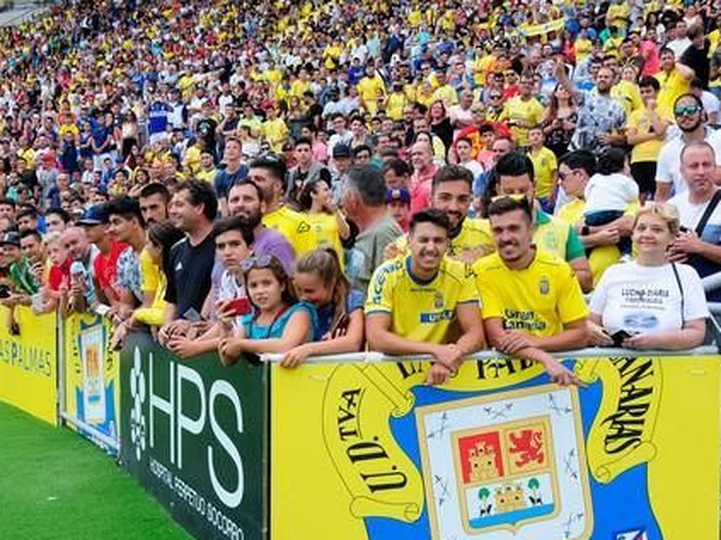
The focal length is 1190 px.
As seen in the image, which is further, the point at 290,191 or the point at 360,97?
the point at 360,97

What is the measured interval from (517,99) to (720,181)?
242 inches

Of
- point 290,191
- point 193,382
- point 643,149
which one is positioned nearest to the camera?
point 193,382

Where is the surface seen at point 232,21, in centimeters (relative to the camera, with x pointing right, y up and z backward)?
(-366, 712, -3389)

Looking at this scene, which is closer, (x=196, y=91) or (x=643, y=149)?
(x=643, y=149)

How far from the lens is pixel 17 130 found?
28973 mm

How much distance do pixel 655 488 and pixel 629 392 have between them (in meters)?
0.45

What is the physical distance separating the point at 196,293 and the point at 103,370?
6.93 feet

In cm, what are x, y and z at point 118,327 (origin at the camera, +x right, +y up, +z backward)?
(-160, -38, -778)

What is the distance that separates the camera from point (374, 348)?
5110 millimetres

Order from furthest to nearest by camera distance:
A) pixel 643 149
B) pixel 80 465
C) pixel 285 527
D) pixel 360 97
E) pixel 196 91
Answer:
pixel 196 91 → pixel 360 97 → pixel 643 149 → pixel 80 465 → pixel 285 527

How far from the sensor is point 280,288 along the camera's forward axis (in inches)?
221

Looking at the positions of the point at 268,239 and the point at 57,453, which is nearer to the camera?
the point at 268,239

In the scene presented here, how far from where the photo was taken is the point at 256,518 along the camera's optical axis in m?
5.01

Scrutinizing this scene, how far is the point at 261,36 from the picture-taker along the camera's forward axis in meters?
31.5

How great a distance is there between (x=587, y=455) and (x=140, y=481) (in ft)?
10.4

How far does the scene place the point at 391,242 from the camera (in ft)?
21.3

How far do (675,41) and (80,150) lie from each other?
14.1 meters

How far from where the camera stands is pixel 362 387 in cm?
501

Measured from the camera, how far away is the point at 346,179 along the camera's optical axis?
22.6 ft

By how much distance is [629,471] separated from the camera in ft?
17.6

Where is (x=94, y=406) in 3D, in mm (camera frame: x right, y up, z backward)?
(-2031, -1042, -8972)

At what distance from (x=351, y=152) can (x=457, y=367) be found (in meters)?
7.04
